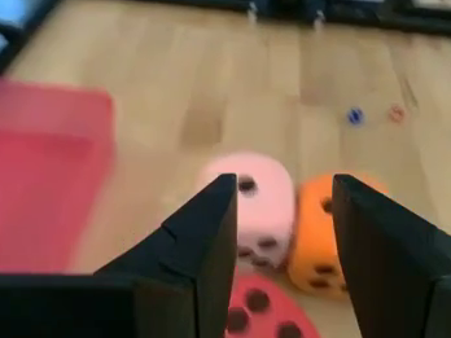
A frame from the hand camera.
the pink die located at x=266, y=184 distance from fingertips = 254 millimetres.
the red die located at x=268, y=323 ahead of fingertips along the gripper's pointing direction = 115 millimetres.
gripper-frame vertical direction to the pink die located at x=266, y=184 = Down.
